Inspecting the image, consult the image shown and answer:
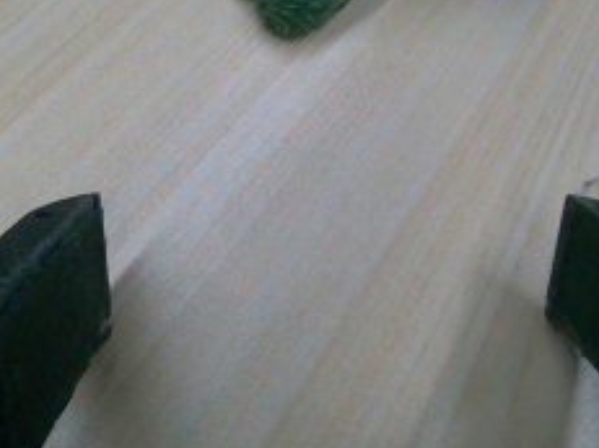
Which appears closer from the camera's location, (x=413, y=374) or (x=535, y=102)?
(x=413, y=374)

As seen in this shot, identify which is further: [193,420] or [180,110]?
[180,110]

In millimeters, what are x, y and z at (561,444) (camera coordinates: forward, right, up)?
(97, 43, -36)

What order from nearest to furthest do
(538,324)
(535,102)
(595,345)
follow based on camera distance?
(595,345) < (538,324) < (535,102)

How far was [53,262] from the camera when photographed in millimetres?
72

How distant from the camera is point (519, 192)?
0.12 m

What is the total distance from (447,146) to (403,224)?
0.070 feet

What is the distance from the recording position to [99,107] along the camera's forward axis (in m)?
0.12

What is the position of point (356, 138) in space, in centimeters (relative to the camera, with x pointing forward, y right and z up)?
(12.0, 1.2, 1.9)

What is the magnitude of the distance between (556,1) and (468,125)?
1.85 inches

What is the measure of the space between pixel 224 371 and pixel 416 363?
3.4 cm

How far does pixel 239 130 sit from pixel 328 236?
3.1 cm

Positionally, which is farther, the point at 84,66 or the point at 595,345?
the point at 84,66

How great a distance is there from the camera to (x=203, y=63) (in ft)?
0.42

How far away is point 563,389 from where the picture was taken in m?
0.10

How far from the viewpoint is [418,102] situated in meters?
0.12

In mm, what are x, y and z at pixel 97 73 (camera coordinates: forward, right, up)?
(126, -46, 35)

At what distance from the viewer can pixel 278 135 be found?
0.12m

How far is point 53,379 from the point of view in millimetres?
72

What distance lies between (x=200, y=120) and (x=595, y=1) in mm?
103

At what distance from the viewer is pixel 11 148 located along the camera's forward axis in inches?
4.59

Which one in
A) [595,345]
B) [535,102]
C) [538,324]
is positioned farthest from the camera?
[535,102]

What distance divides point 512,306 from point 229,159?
0.204 feet
